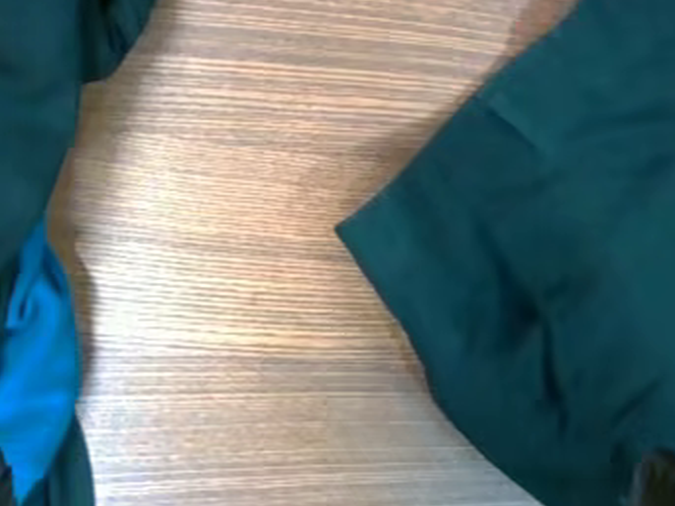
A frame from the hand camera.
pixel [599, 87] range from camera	331mm
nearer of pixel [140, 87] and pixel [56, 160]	Pixel [56, 160]
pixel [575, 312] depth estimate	341mm
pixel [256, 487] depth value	326mm
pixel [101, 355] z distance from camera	299mm
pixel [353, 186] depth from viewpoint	317mm
